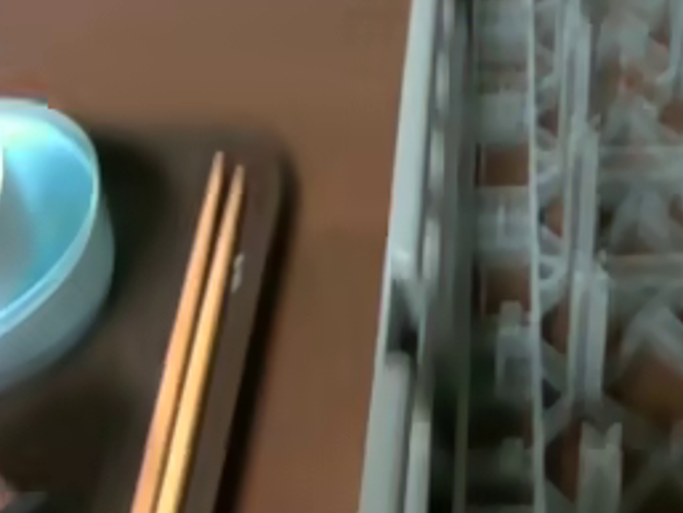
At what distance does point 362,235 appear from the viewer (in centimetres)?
37.4

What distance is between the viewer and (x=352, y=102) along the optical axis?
42.1cm

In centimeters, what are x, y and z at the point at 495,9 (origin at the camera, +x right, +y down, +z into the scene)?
(7.7, -12.3, 42.2)

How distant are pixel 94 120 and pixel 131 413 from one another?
0.541 ft

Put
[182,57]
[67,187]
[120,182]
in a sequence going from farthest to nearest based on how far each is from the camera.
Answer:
[182,57], [120,182], [67,187]

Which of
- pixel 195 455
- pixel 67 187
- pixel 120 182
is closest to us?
pixel 195 455

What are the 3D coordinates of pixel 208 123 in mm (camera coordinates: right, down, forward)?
(-61, -64, 430)

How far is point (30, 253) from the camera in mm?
329

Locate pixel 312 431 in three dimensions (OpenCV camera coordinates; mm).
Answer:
(-9, 65, 327)

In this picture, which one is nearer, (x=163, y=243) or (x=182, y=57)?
(x=163, y=243)

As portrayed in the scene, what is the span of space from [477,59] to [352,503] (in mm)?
213

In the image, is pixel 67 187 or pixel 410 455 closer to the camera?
pixel 410 455

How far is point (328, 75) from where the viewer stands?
43.5 centimetres

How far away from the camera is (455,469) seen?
0.29 m

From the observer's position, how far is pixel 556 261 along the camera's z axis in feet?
1.08

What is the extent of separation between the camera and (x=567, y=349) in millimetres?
316

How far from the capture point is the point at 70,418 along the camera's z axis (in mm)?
350

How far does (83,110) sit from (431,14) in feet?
0.72

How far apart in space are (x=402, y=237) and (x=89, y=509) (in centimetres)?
16.3

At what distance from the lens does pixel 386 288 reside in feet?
0.78

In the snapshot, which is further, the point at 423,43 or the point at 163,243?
the point at 163,243

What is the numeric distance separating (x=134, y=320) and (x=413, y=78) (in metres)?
0.16

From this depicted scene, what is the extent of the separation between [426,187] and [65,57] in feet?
0.94
